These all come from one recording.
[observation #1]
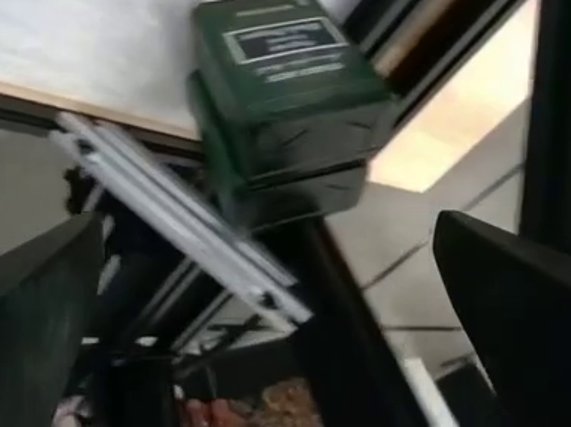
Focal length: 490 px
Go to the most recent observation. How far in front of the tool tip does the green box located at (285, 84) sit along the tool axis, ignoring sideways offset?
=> About 3.9 in along the axis.
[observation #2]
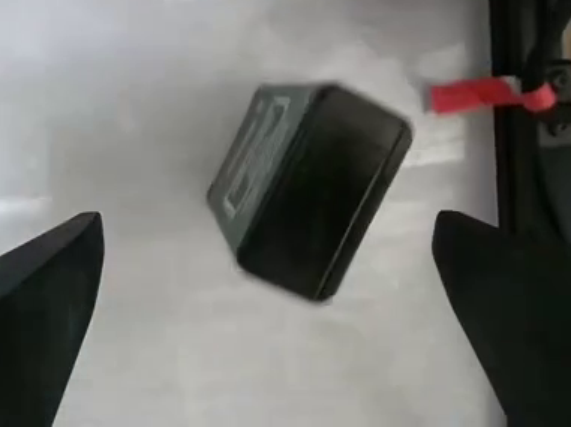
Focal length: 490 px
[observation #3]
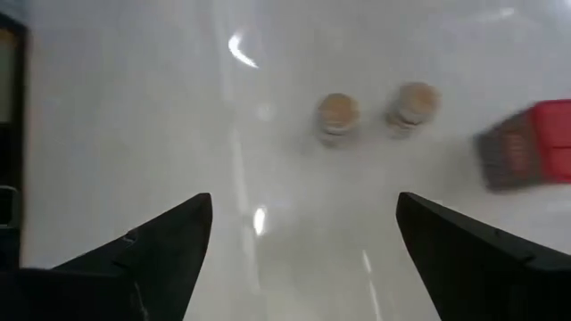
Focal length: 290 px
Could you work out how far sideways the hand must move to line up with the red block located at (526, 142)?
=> 7.4 in right, more or less.
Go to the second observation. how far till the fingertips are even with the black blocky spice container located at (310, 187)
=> 1.3 in.
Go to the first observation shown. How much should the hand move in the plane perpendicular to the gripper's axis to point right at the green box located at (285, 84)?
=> Correction is 0.3 in right and 0.5 in up.
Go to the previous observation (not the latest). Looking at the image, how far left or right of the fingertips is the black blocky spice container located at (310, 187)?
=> For the black blocky spice container located at (310, 187): 0.4 in right.
